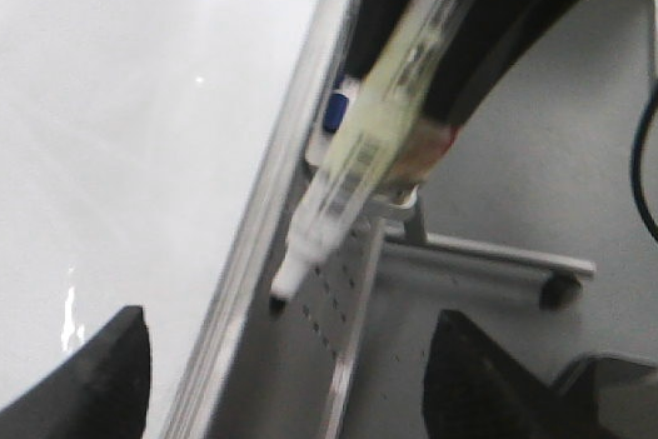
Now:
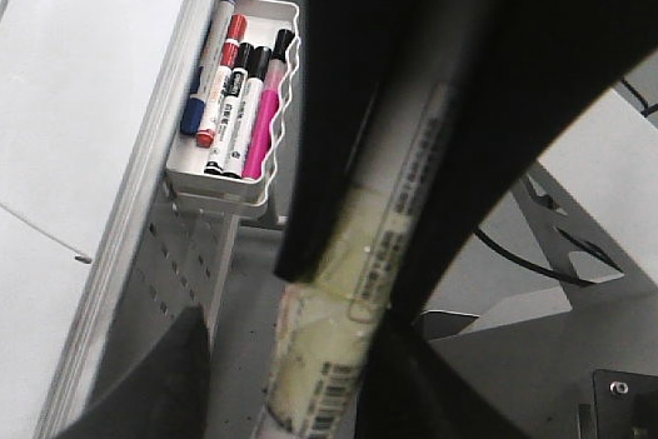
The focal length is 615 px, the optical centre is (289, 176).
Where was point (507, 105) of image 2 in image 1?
moved
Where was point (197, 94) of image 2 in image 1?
[339, 89]
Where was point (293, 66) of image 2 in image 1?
hidden
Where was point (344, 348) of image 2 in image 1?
moved
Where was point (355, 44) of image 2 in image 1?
moved
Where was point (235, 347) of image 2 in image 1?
[381, 373]
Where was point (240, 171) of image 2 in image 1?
hidden
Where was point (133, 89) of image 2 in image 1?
[274, 71]
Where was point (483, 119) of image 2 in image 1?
moved
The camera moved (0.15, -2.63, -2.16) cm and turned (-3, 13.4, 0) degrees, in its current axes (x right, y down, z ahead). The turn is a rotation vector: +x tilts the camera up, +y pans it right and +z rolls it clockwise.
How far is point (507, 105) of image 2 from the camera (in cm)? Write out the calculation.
Match in image 1: it moved, so can't triangulate
Depth by eye ~ 8.4 cm
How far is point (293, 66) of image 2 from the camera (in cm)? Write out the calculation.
Match in image 1: hidden, so can't triangulate
Depth by eye ~ 57.7 cm
